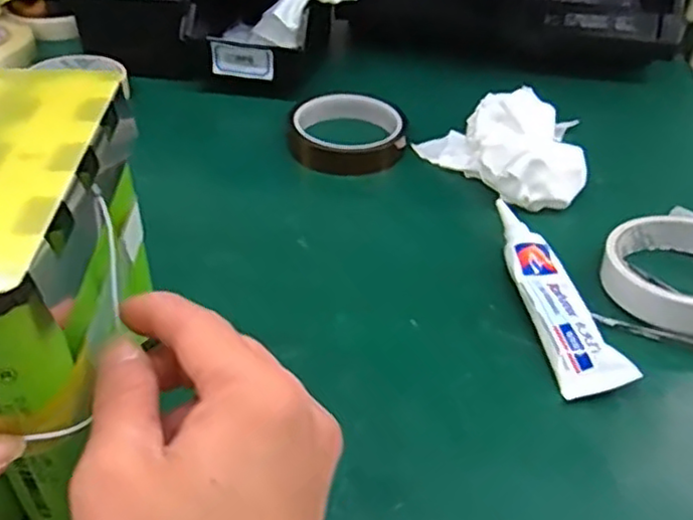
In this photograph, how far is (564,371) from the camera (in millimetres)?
344

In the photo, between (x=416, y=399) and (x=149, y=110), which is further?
(x=149, y=110)

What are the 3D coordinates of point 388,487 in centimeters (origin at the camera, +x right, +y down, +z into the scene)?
(1.9, 10.1, 29.9)

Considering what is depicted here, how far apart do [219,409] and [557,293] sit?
0.239 m

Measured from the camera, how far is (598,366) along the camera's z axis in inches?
13.39

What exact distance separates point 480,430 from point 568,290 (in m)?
0.103

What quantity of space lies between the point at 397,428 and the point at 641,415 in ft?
0.392

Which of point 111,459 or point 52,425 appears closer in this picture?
point 111,459

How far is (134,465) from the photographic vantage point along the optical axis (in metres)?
0.189

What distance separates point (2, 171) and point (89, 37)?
0.422 metres

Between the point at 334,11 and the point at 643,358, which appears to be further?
the point at 334,11

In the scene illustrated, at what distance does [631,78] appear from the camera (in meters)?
0.629

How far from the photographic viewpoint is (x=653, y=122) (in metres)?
0.568

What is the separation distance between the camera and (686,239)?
1.384 ft

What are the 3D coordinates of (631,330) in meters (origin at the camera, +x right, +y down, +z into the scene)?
(0.156, 0.039, 0.371)

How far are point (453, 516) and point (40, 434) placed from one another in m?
0.170

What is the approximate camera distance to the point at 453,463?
1.022ft

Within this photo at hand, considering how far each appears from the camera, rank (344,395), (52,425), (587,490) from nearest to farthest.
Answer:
1. (52,425)
2. (587,490)
3. (344,395)

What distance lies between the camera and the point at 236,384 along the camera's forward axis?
0.195 m

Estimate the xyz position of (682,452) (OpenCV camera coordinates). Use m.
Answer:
(0.158, 0.090, 0.318)

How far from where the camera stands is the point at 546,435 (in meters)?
0.323

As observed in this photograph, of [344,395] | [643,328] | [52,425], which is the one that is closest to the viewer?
[52,425]

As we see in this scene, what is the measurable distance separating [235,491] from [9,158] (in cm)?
13.9
